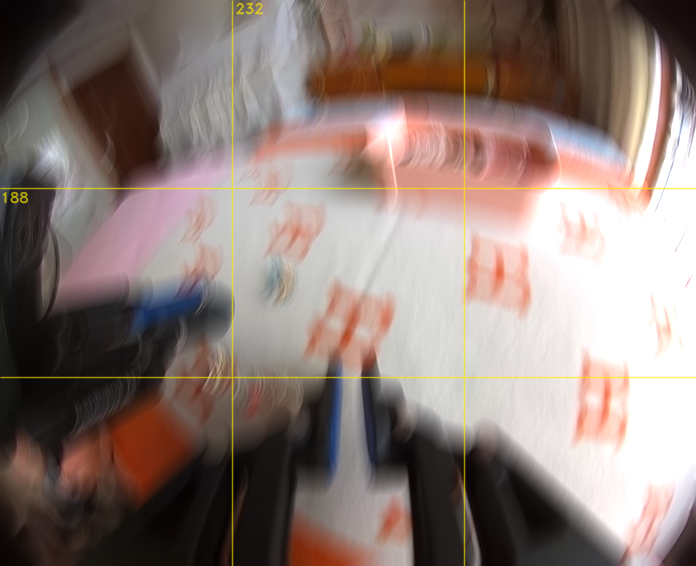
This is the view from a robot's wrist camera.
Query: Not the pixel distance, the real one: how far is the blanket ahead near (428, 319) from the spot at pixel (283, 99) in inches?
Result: Approx. 53.8 inches
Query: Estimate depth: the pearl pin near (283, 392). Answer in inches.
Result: Approx. 5.7 inches
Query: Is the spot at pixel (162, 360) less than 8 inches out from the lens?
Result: Yes
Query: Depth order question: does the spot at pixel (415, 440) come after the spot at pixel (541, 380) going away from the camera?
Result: No
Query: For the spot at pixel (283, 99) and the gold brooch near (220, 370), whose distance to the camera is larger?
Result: The spot at pixel (283, 99)
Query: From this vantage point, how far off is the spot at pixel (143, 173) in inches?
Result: Approx. 84.7 inches
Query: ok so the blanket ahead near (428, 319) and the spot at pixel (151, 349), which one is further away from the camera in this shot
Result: The blanket ahead near (428, 319)
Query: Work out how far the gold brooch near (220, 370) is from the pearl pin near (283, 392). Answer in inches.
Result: Approx. 2.3 inches
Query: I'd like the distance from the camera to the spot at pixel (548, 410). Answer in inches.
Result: Approx. 4.2 inches
